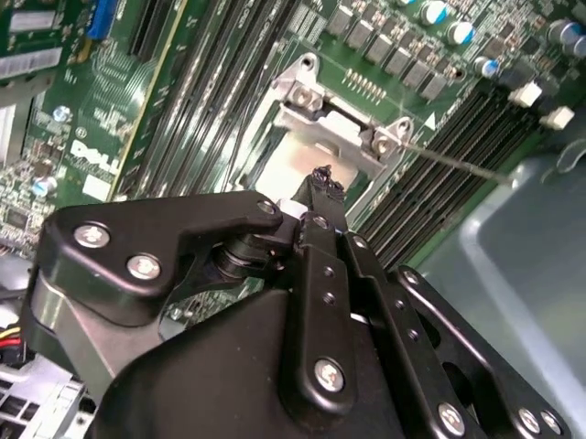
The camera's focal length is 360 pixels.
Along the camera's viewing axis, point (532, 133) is 17.5cm out.
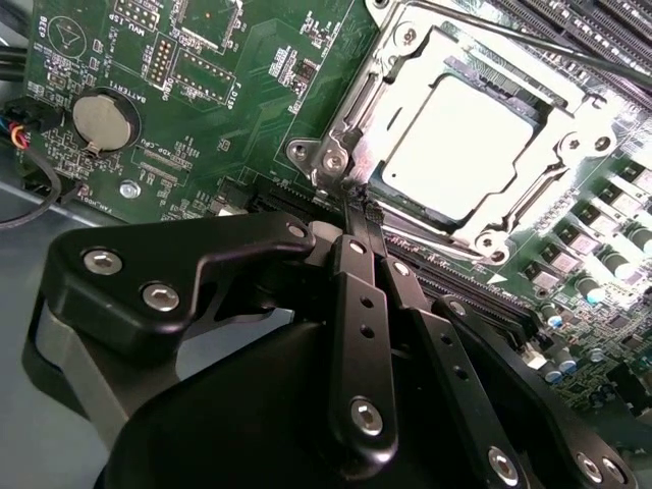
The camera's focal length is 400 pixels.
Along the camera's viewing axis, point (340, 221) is 16.3cm out.
